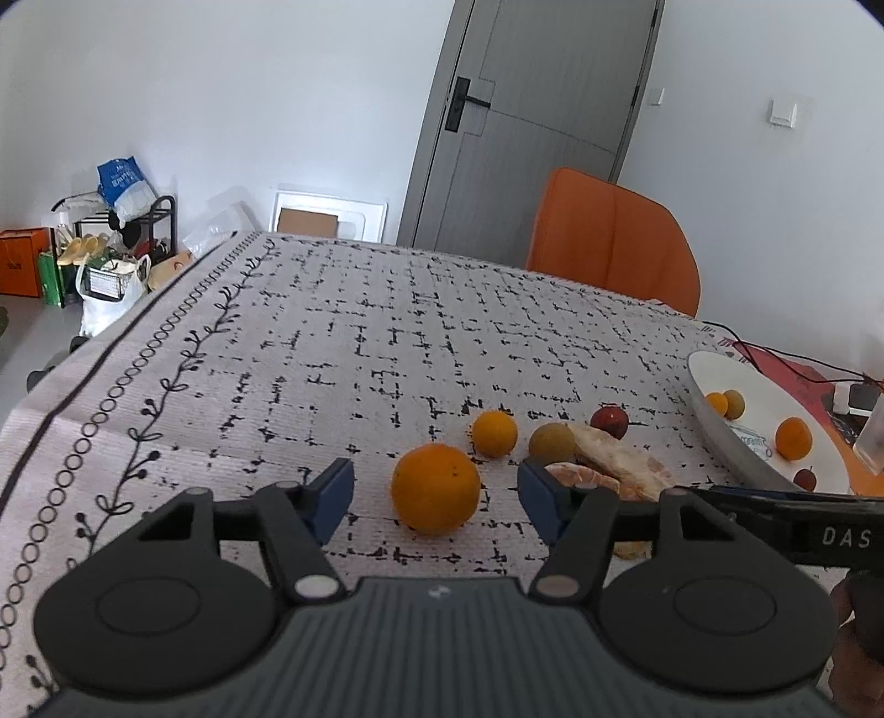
I'm trying to figure out the layout here. Is the rack at <172, 214> on the left or the right of the red fruit at <609, 421> in the photo? left
Tell me whether the orange chair at <614, 237> has to head closer to the camera or farther from the camera to reach the small orange fruit at <494, 433>. closer
Estimate the width of the small orange fruit at <494, 433>: is it above 4.5 cm? no
In terms of the image's left and right, which way does the rack at <172, 214> go to reach the small orange fruit at <494, 433>? right
To reach the large orange at <436, 488>, which way would the orange chair at <614, 237> need to slide across the image, right or left? left
quick one: in the image, would the red fruit at <609, 421> go down or up to get to the rack at <172, 214>? up
To reach the orange chair at <614, 237>, which is stationary, would the brownish round fruit at <551, 440> move closer to the camera or farther from the camera? farther
